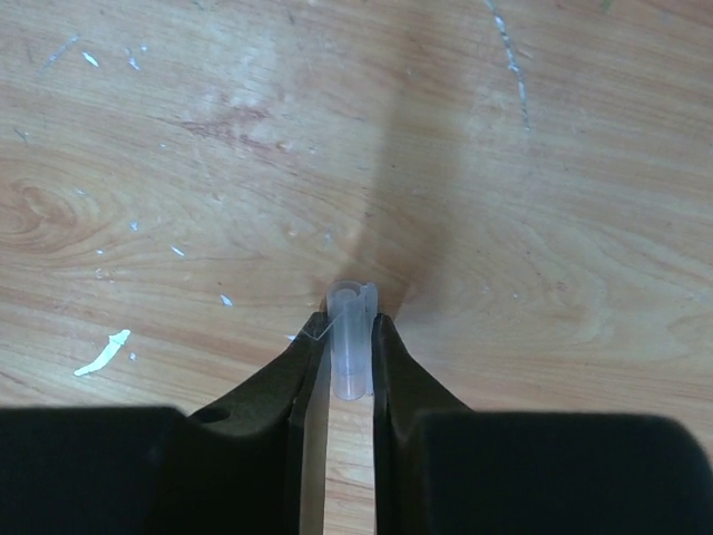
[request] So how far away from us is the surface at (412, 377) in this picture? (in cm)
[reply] approx. 9.4 centimetres
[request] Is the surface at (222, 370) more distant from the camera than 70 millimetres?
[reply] yep
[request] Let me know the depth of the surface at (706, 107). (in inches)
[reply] approx. 4.3 inches
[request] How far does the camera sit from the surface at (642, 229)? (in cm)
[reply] approx. 12.7 centimetres
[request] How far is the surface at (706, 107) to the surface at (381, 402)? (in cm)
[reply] approx. 10.3 centimetres
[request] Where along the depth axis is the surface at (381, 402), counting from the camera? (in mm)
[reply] approx. 83 millimetres
